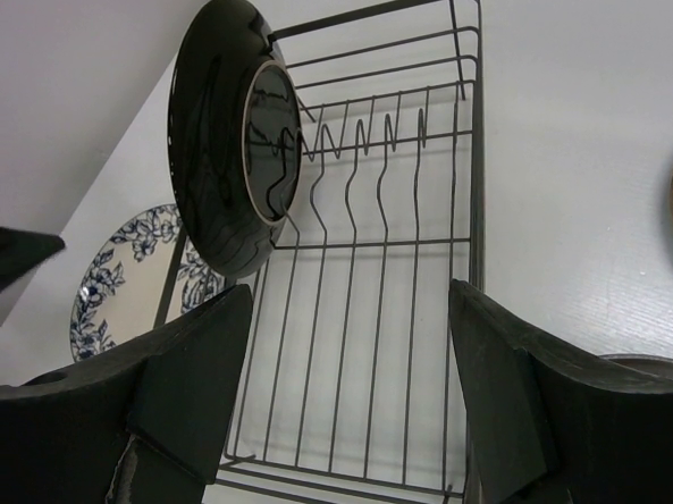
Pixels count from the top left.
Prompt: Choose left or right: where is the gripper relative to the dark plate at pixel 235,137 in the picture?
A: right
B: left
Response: A

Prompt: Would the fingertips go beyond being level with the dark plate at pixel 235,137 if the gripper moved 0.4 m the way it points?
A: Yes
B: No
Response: A

